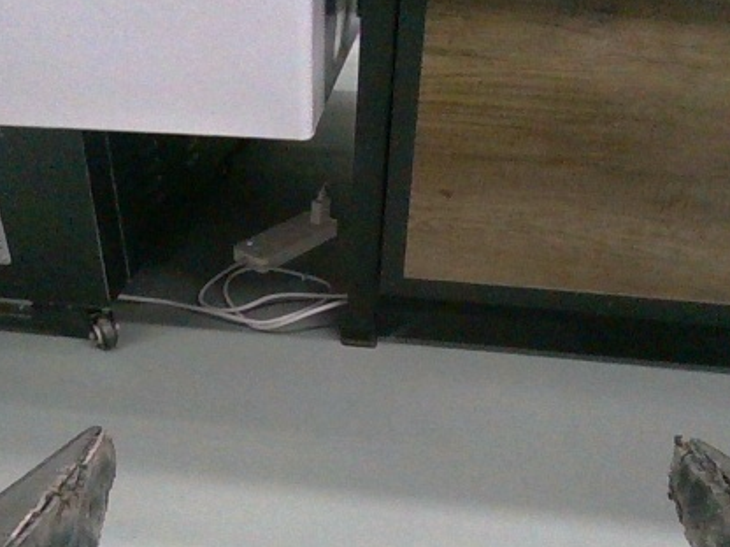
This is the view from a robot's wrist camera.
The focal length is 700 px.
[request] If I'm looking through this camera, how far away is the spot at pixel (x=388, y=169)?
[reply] About 91.5cm.
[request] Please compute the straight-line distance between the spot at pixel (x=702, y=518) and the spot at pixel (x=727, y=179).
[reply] About 91.1cm.
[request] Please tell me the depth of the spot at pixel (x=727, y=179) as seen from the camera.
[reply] About 89.6cm.
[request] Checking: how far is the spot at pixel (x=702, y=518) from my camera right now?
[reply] About 9.3cm.
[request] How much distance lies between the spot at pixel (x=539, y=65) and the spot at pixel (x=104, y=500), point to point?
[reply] About 84.1cm.
